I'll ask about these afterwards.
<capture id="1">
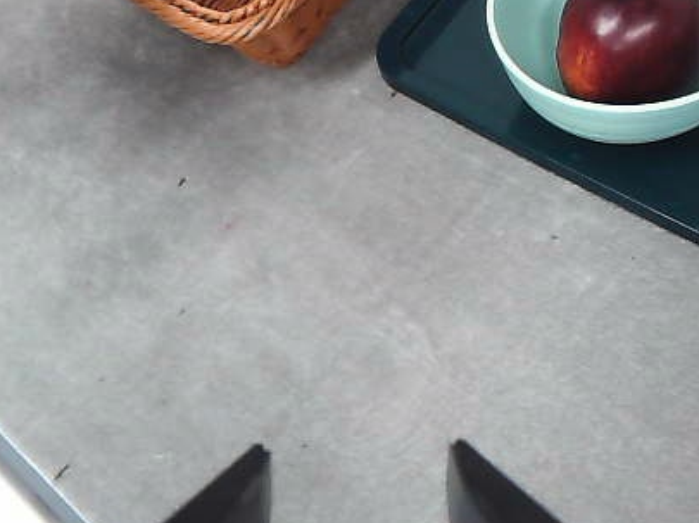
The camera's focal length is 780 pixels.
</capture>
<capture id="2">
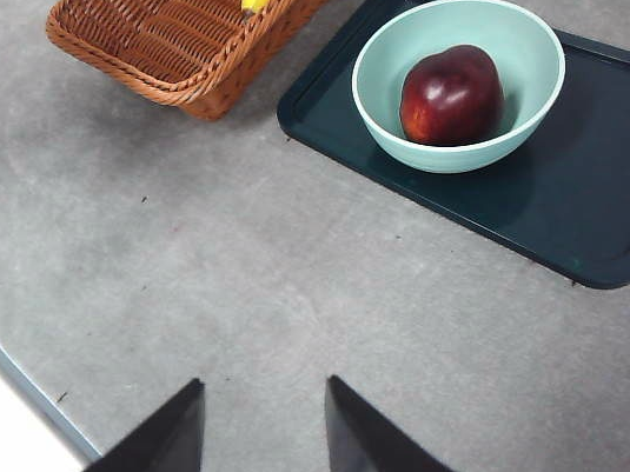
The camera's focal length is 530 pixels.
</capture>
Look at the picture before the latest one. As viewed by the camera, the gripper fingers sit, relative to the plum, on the left.
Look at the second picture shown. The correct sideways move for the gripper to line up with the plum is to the right.
